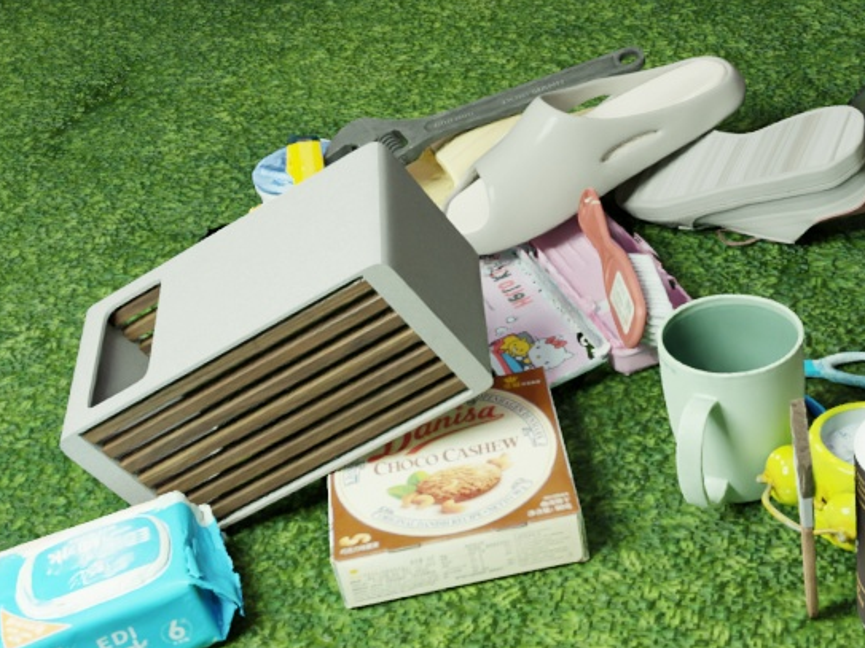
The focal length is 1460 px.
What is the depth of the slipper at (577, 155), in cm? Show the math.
Opposite edges: (452, 224), (722, 57)
Real size across the view ≈ 24.1 cm
Size in the image = √((722 − 452)² + (224 − 57)²) = 317 px
Distance = focal length × real size ÷ size in the image = 1460 × 24.1 ÷ 317 = 111.0 cm
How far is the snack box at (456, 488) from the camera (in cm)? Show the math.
Opposite edges: (329, 516), (571, 465)
Real size across the view ≈ 14.9 cm
Size in the image = √((571 − 329)² + (516 − 465)²) = 247 px
Distance = focal length × real size ÷ size in the image = 1460 × 14.9 ÷ 247 = 88.1 cm
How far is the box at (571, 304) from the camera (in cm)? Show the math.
Opposite edges: (484, 297), (691, 297)
Real size across the view ≈ 14.9 cm
Size in the image = 691 − 484 = 207 px
Distance = focal length × real size ÷ size in the image = 1460 × 14.9 ÷ 207 = 105.1 cm
